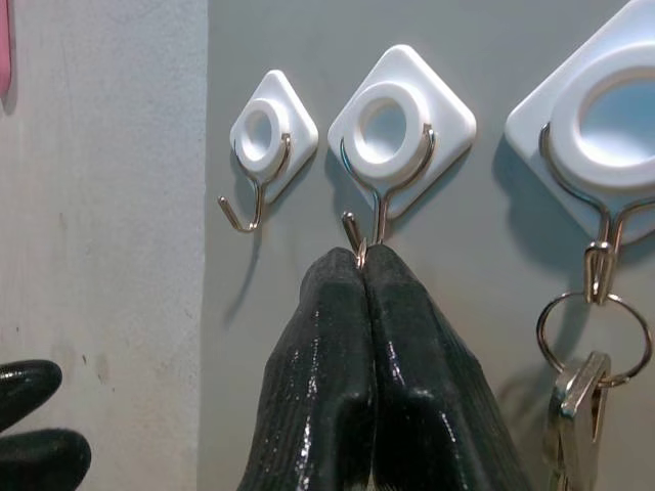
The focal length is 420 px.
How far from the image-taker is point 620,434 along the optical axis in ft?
0.27

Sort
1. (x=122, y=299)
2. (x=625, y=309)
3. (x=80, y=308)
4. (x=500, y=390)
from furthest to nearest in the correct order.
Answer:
(x=80, y=308) → (x=122, y=299) → (x=500, y=390) → (x=625, y=309)

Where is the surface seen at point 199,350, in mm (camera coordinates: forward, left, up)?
(223, 70, -61)

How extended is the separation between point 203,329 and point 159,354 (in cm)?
6.2

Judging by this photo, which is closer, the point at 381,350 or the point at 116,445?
the point at 381,350

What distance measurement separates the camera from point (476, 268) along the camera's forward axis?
0.363 ft

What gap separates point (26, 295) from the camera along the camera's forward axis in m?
0.51

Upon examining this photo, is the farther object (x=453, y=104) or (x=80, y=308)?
(x=80, y=308)

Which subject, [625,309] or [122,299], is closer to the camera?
[625,309]

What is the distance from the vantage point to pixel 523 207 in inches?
3.99

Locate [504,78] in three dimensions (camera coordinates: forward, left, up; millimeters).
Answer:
(103, -44, 40)

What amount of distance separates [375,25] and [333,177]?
5.0 centimetres

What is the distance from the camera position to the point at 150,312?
26.3 centimetres

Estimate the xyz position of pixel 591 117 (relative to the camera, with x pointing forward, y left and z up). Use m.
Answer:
(0.086, -0.056, 0.026)

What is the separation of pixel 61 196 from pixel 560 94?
421mm

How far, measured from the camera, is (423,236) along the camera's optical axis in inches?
4.76

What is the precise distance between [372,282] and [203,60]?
0.561ft

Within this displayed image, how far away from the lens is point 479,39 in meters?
0.11

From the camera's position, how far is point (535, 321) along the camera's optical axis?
0.326 feet

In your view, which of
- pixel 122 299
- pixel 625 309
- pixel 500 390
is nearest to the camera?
pixel 625 309

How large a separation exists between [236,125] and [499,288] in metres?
0.12

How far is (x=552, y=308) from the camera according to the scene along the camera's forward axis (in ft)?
0.32
